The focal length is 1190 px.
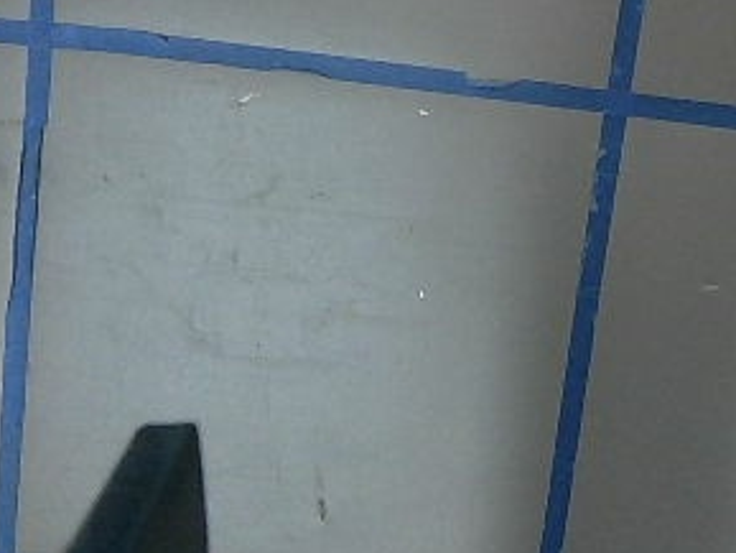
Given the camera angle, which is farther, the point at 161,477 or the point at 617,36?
the point at 617,36

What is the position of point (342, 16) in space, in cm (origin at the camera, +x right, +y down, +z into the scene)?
(-1.1, -10.7, 48.6)

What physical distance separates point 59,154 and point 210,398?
0.123 metres

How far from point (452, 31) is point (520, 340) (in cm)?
13.6

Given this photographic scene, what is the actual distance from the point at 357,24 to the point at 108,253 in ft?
0.476

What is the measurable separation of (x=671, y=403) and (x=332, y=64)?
0.206m

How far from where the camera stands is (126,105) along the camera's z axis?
0.504 meters

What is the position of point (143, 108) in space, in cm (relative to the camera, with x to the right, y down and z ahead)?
(-9.3, -7.0, 50.3)

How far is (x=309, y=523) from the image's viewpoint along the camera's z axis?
1.788ft

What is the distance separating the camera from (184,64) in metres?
0.497

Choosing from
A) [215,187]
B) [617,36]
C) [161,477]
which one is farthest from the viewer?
[215,187]

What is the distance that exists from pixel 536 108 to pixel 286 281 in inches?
5.10

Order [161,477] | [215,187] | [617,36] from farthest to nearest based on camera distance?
[215,187] > [617,36] > [161,477]

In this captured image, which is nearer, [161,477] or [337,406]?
[161,477]

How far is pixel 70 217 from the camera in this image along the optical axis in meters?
0.518

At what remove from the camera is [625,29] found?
477 millimetres

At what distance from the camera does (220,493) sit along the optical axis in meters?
0.545

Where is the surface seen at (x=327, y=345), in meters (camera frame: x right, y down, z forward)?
(-0.017, 0.029, 0.523)

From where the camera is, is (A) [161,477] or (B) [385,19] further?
(B) [385,19]

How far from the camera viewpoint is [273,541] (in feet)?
1.799

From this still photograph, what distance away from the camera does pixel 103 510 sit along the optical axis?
0.127 m

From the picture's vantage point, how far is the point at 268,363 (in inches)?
20.76
